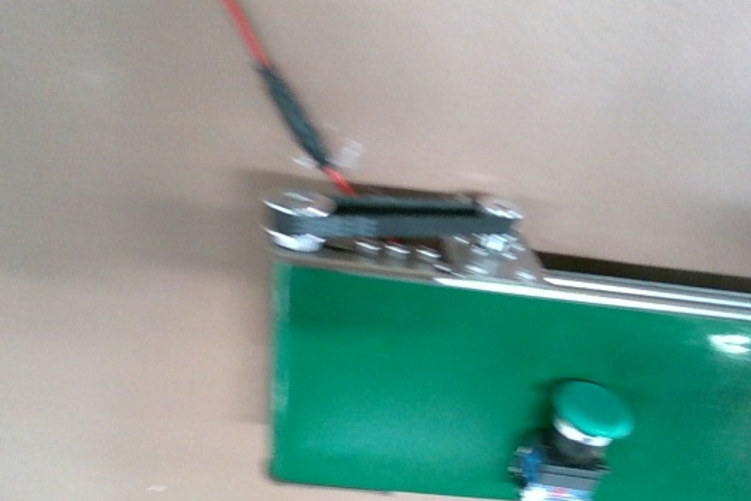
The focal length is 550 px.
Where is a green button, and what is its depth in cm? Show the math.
Position in the image: (584, 405)
Opposite edges: (555, 389), (630, 430)
Size in the image = √((630 - 555)² + (430 - 389)²) = 85 px
Physical size ≈ 4.4 cm
Depth = focal length · physical size / size in the image = 550 · 4.4 / 85 = 28.5 cm
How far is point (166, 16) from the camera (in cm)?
25.7
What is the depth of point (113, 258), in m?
0.327
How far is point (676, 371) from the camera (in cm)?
28.9
